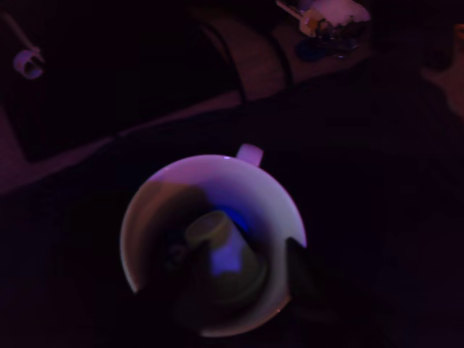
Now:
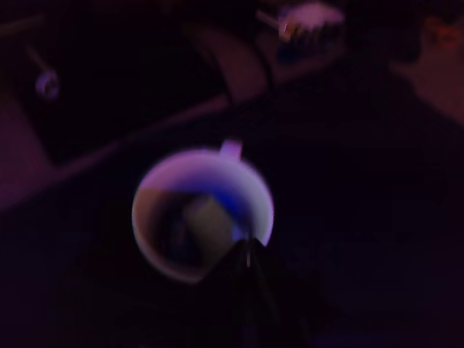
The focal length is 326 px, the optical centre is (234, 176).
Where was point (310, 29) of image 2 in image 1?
[334, 25]
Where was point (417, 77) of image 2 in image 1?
[448, 86]
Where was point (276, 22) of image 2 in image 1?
[297, 14]
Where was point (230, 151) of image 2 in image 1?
[250, 158]
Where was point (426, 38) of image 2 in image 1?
[455, 46]
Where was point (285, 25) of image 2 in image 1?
[307, 19]
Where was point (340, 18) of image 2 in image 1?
[366, 16]
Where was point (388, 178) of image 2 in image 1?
[423, 198]
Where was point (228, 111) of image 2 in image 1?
[241, 109]
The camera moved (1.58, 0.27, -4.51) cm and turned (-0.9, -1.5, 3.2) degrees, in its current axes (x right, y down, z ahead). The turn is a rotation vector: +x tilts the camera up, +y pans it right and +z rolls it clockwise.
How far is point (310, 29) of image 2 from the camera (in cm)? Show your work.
Match in image 1: (334, 25)
Lens distortion: small
With the camera's turn undone = (334, 25) rotated by (0.9, 1.5, -3.2) degrees = (335, 12)
Disparity in x = 335 - 310 = 25 px
Pixels from centre = 335 - 234 = 101 px
Depth = (focal length * move right - pixels from centre * move ahead) / disparity = (326 * 1.58 - 101 * (-4.51)) / 25 = (515.08 - (-455.51)) / 25 = 970.59 / 25 = 38.8 cm
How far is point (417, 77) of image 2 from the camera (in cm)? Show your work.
Match in image 1: (448, 86)
Lens distortion: small
With the camera's turn undone = (448, 86) rotated by (0.9, 1.5, -3.2) degrees = (456, 66)
Disparity in x = 456 - 417 = 39 px
Pixels from centre = 456 - 234 = 222 px
Depth = (focal length * move right - pixels from centre * move ahead) / disparity = (326 * 1.58 - 222 * (-4.51)) / 39 = (515.08 - (-1001.22)) / 39 = 1516.3 / 39 = 38.9 cm
